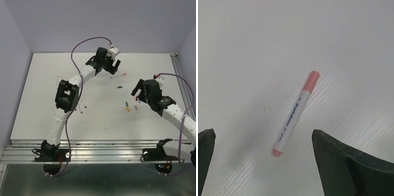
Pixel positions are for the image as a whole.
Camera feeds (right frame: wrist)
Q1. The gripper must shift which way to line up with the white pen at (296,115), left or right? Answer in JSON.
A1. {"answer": "right"}

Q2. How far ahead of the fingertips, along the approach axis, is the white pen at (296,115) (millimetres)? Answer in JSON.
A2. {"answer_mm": 64}

